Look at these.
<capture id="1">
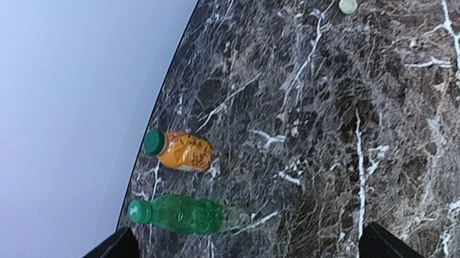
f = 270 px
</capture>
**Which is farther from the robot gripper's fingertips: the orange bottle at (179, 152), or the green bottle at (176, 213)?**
the orange bottle

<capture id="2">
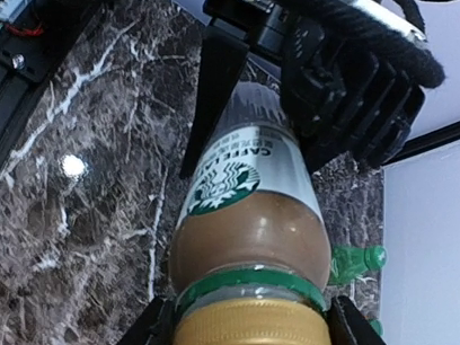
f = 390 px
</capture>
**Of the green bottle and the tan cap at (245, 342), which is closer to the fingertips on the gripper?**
the tan cap

